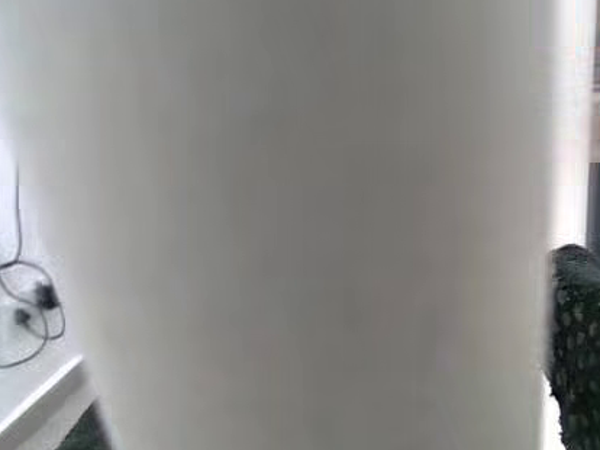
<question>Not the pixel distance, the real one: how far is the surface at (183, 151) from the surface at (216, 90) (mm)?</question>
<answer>7 millimeters</answer>
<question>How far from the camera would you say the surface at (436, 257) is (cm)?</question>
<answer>5.3 centimeters</answer>
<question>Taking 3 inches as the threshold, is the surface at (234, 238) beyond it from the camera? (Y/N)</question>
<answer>N</answer>
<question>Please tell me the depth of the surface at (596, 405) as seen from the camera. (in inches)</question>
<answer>2.7 inches</answer>
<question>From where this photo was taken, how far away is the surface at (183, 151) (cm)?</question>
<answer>5.7 centimeters</answer>
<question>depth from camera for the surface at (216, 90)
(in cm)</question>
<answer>5.5 centimeters</answer>
